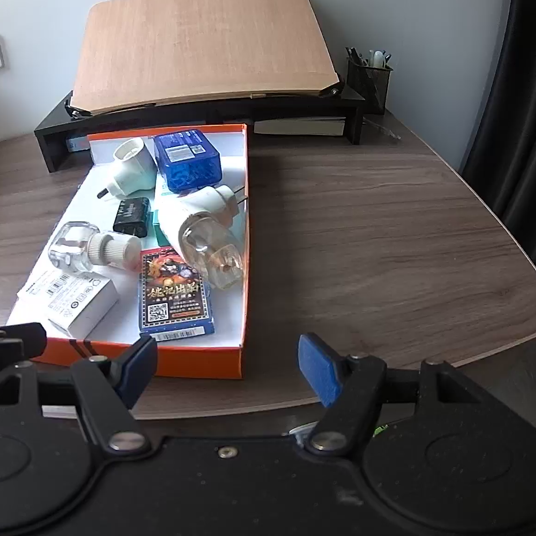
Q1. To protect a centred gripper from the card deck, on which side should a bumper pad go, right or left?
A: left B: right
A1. A

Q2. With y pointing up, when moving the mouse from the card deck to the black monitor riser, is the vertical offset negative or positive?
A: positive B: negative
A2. A

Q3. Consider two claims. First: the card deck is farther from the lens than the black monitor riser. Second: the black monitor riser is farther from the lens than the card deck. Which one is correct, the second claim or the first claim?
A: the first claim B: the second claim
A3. B

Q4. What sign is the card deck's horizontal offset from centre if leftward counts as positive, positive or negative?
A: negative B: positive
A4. B

